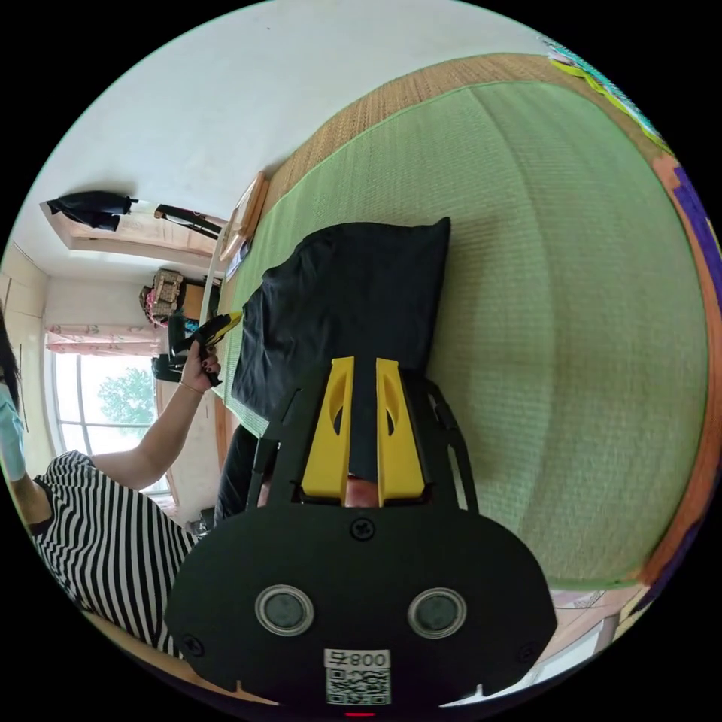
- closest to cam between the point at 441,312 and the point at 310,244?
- the point at 441,312
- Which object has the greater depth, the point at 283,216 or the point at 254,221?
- the point at 254,221
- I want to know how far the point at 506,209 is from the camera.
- 18.1 cm
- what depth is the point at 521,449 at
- 17.2 cm
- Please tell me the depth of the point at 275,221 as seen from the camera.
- 62.8 cm
